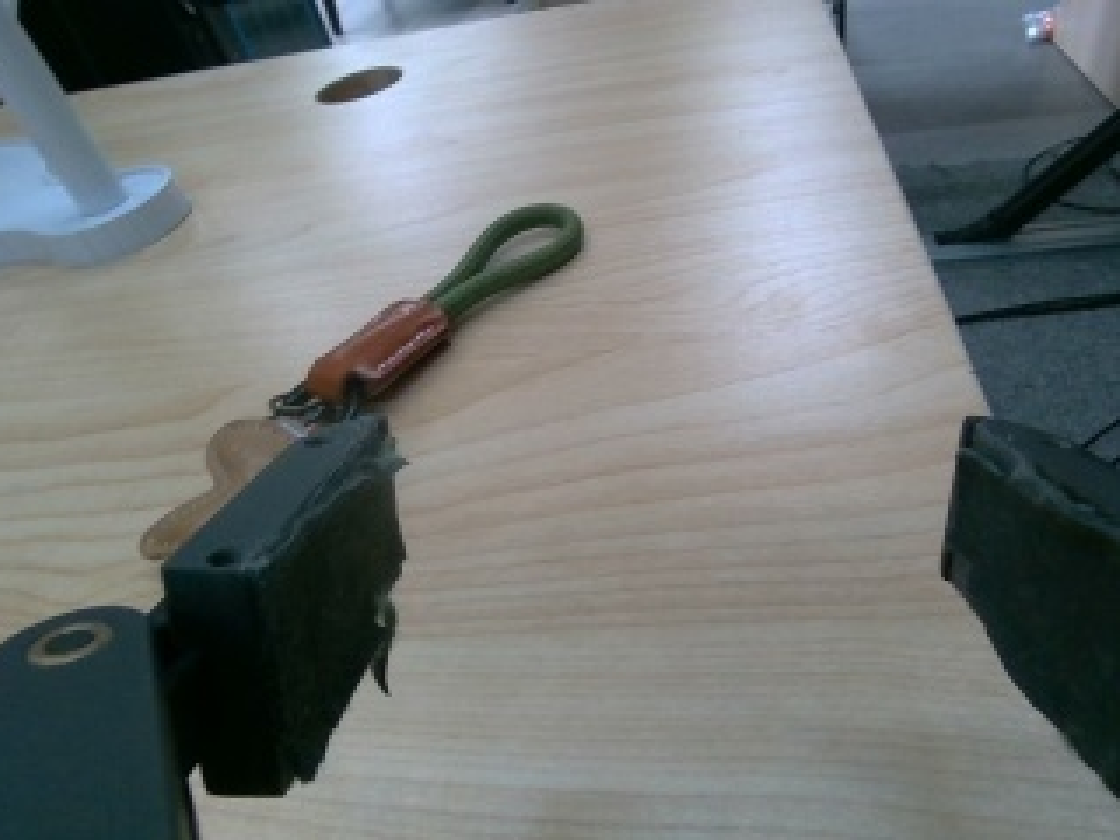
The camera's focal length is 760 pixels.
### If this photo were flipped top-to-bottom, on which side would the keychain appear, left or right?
Left.

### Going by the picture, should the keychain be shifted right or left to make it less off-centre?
Right.

